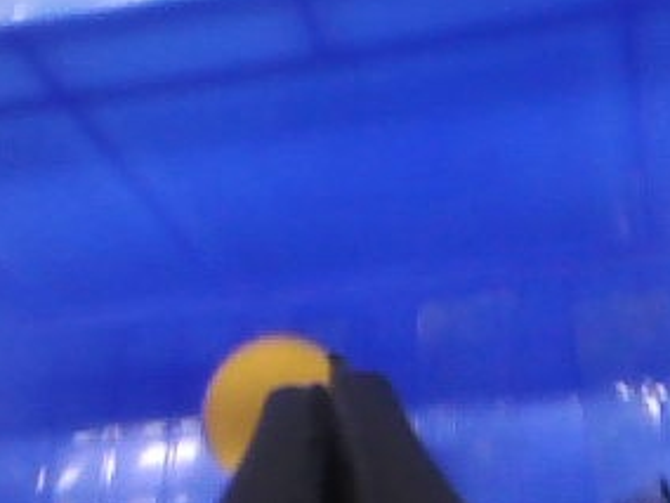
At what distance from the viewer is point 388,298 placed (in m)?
0.38

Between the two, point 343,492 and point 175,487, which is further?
point 175,487

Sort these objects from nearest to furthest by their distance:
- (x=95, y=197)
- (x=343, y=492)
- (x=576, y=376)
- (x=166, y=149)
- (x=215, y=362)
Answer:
(x=343, y=492) → (x=166, y=149) → (x=95, y=197) → (x=576, y=376) → (x=215, y=362)

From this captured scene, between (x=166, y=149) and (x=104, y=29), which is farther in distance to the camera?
(x=166, y=149)

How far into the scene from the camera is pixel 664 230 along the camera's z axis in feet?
1.15

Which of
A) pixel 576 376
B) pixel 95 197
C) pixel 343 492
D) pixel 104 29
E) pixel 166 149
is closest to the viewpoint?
pixel 343 492

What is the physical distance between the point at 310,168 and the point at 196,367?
10.3cm

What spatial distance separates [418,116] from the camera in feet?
0.98

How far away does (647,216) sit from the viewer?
13.56 inches

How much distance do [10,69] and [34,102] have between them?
0.01m

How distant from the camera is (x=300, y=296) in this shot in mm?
387

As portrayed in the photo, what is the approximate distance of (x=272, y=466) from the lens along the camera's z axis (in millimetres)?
95

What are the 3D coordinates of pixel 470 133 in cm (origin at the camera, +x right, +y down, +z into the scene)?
(3.6, -3.1, 30.5)

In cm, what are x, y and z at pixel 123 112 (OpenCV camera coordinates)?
(-5.4, -3.6, 29.5)

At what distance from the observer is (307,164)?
31.8cm

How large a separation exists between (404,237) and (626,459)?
90 mm

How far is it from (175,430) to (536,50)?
0.600ft

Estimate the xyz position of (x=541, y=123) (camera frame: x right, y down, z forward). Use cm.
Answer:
(5.4, -3.3, 30.2)

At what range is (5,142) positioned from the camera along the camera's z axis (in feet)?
1.01

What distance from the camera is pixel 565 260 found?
369mm

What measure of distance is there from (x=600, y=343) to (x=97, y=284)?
0.16 meters

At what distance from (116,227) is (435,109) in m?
0.11

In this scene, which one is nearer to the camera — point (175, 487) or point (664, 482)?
point (664, 482)
